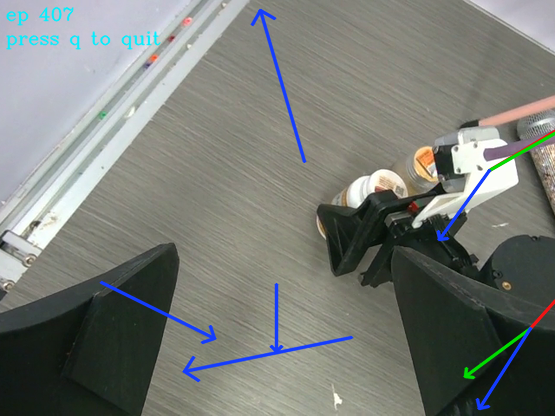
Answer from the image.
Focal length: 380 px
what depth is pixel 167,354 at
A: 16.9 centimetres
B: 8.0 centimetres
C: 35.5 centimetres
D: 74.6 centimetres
C

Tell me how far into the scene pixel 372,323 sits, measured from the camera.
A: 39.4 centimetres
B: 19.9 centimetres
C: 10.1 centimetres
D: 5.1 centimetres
A

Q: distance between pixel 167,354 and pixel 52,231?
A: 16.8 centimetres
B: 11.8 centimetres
A

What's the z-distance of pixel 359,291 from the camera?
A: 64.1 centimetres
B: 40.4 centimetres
B

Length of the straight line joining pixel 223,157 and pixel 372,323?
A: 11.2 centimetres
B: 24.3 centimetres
B

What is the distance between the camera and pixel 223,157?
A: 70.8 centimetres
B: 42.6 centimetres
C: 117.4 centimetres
B

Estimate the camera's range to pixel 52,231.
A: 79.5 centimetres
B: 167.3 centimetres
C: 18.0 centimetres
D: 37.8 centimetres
D

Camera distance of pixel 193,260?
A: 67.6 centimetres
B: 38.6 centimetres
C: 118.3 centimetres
B

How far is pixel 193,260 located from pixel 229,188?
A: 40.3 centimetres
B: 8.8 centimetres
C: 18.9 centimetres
B

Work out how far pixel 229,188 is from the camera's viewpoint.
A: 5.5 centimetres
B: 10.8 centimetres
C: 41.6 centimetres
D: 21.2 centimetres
C

